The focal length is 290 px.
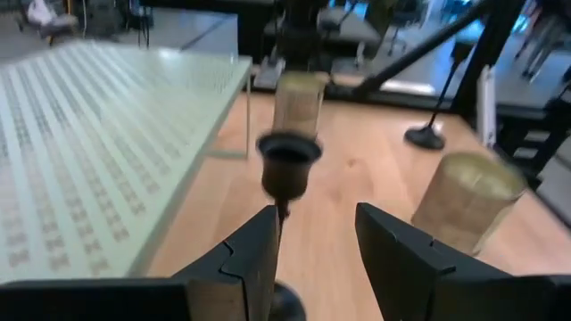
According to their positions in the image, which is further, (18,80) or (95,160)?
(18,80)

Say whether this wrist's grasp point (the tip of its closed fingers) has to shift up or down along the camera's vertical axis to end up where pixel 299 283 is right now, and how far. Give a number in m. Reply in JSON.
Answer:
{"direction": "down", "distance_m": 0.090}

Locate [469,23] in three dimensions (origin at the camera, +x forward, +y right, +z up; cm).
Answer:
(52.4, 33.4, 25.7)

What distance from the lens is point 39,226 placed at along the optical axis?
12.4 centimetres

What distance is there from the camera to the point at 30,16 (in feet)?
11.14

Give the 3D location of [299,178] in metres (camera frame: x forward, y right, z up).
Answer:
(0.136, 0.005, -0.007)

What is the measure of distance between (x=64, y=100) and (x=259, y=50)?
0.79 m

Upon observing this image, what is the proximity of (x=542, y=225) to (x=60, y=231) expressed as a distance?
1.589 feet

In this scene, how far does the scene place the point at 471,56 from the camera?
0.58 metres

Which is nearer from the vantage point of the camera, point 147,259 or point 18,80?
point 147,259

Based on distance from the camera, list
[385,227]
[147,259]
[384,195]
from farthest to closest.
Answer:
[384,195] → [147,259] → [385,227]

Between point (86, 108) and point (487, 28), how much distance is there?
647mm

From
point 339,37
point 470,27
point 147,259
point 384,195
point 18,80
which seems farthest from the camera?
point 339,37

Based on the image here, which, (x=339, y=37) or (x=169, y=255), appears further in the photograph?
(x=339, y=37)

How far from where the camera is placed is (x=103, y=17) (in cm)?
356.4

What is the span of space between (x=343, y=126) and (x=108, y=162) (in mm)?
424

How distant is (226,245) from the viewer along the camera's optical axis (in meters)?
0.07

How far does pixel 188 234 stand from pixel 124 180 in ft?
0.52

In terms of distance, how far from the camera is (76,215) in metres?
0.13

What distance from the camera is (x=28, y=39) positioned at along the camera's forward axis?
3.04 meters

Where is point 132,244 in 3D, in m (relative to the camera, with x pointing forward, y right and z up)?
(0.121, -0.065, -0.034)

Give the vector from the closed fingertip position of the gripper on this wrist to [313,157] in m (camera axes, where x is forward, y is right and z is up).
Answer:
(0.027, 0.002, 0.022)

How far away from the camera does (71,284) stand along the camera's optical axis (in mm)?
36

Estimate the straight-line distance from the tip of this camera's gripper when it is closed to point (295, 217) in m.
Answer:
0.23

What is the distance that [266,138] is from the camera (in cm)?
14.4

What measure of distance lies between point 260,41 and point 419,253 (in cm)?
96.6

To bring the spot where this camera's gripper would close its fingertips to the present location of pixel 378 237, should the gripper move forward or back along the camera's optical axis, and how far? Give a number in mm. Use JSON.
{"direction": "back", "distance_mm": 25}
